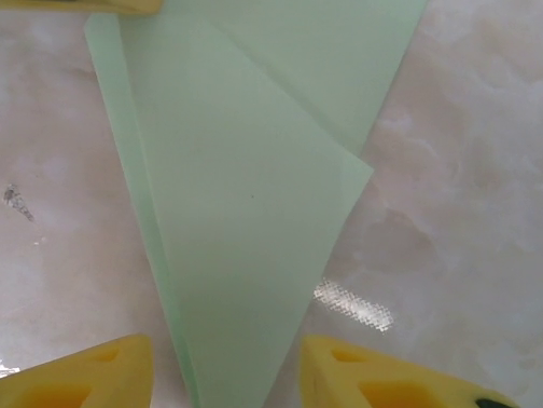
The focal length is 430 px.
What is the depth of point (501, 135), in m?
0.142
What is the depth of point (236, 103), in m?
0.134
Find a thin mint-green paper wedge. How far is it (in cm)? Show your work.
Location: (246, 234)
Endpoints: (107, 109), (356, 198)
Apparent size = sqrt((356 - 107)^2 + (198 - 109)^2) = 264 px
Physical size ≈ 8.4 cm
Distance from the camera = focal length * physical size / apparent size = 430 * 8.4 / 264 = 13.7 cm
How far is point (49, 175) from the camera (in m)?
0.128
